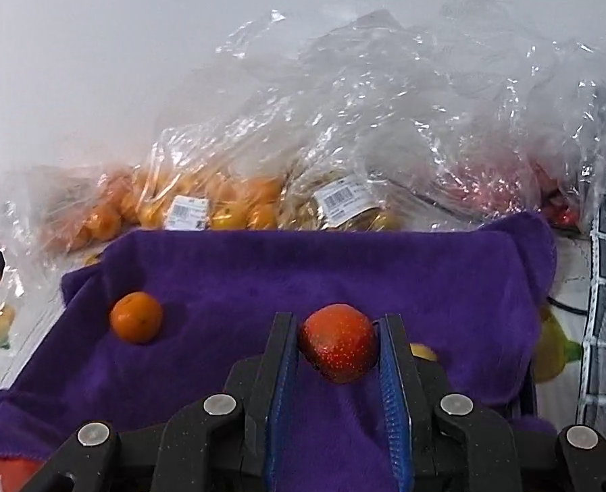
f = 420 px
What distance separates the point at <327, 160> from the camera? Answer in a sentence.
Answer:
From the lens, the point at <327, 160> is about 14.5 inches away.
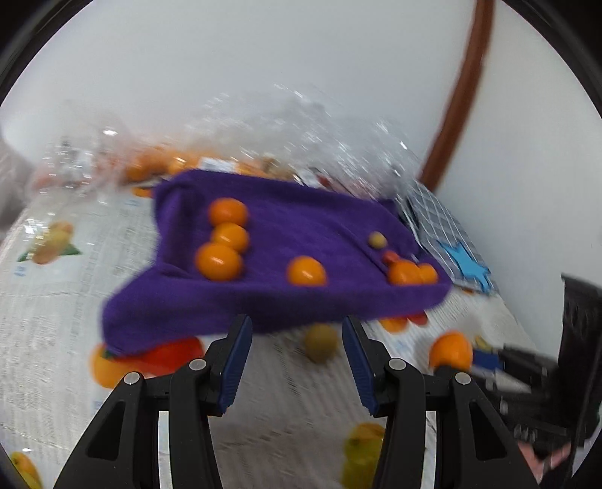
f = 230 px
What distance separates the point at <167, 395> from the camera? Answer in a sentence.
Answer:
From the lens, the point at <167, 395> is about 2.5 inches away.
